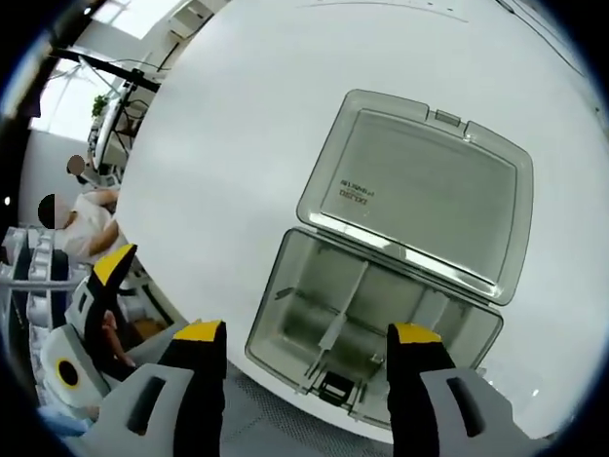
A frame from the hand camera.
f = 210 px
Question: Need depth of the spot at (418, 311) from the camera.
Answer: 13.4 cm

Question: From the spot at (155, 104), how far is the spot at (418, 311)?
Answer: 70.4 cm

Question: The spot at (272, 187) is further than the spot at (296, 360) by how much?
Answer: 4.0 cm

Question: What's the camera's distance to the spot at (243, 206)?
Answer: 20.9 cm

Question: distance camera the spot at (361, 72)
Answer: 16.5 cm

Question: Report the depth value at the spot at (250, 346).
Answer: 14.3 cm

